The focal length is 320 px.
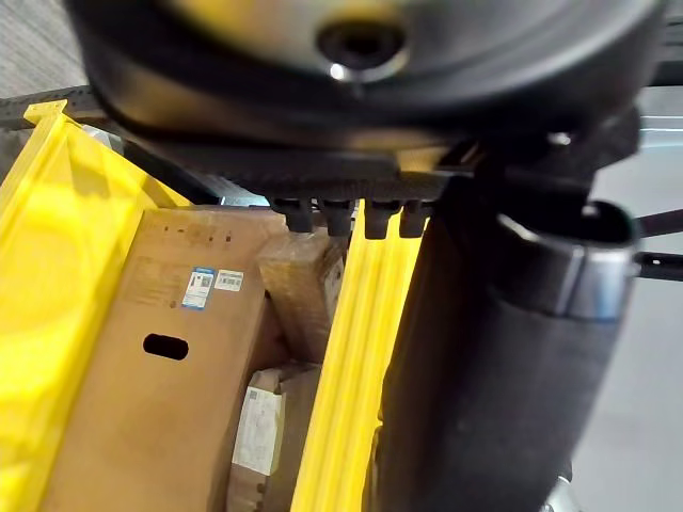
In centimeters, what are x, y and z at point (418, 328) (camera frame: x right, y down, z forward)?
(1.3, 1.1, 6.4)

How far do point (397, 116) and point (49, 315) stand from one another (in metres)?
0.596

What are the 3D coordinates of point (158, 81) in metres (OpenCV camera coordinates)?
(-0.029, -0.028, 0.047)

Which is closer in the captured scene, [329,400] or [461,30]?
[461,30]

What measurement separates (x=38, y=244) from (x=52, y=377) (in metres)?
0.189

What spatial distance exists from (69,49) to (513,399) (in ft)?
3.094

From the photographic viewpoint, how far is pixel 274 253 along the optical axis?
1.348 feet

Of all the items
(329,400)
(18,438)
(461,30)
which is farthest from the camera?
(18,438)

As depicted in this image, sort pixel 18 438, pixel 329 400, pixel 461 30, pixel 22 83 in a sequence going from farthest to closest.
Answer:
pixel 22 83 > pixel 18 438 > pixel 329 400 > pixel 461 30

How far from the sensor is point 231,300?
45.0 cm

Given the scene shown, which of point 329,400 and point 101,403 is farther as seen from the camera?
point 101,403

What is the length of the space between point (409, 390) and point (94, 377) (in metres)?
0.620

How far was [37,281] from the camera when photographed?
0.431 metres

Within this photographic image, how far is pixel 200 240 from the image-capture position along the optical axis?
509 mm

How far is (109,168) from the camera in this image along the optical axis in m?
0.510

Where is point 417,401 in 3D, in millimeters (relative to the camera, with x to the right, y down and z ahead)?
(12, 25, 63)

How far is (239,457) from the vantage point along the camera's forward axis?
386 millimetres

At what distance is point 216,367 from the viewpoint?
432mm

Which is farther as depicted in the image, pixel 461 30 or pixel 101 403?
pixel 101 403

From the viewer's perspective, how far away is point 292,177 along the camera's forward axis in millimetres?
63

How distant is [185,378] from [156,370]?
59 millimetres

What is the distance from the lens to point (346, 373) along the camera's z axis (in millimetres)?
215

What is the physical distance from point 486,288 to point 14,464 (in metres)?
0.651
